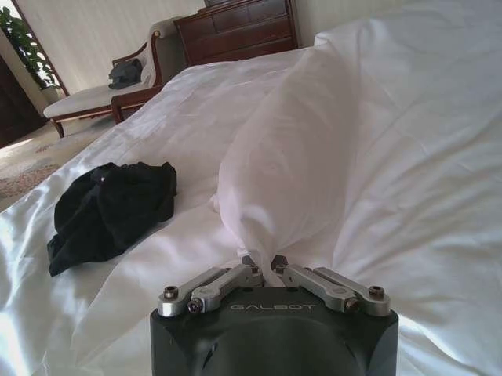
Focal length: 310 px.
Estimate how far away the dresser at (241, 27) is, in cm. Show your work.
True size ≈ 115.2 cm
Edge pixels: (180, 35), (294, 22)
Size in the image = sqrt((294 - 180)^2 + (35 - 22)^2) = 115 px
Depth = focal length * true size / size in the image = 310 * 115.2 / 115 = 310.5 cm
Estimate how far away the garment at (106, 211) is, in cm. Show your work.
True size ≈ 23.9 cm
Edge pixels: (54, 227), (175, 191)
Size in the image = sqrt((175 - 54)^2 + (227 - 191)^2) = 126 px
Depth = focal length * true size / size in the image = 310 * 23.9 / 126 = 58.8 cm
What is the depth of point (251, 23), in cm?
292.2
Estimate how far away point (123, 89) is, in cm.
341.4
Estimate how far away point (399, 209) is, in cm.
36.0
